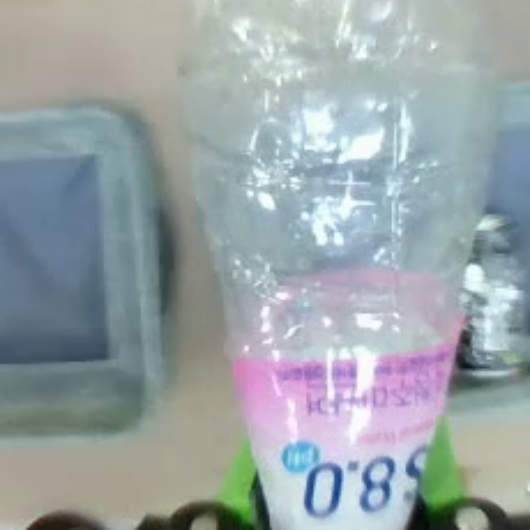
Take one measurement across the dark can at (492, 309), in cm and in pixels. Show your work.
Actual size ≈ 11.2 cm
Opposite edges: (490, 377), (496, 216)
Size in the image = √((496 - 490)² + (377 - 216)²) = 161 px
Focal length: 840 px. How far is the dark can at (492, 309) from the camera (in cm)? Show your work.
Depth = focal length · actual size / size in the image = 840 · 11.2 / 161 = 58.4 cm
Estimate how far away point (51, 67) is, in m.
0.589
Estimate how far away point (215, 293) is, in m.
0.612
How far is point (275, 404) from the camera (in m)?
0.107
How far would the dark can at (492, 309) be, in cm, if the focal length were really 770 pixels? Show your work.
Depth = focal length · actual size / size in the image = 770 · 11.2 / 161 = 53.6 cm
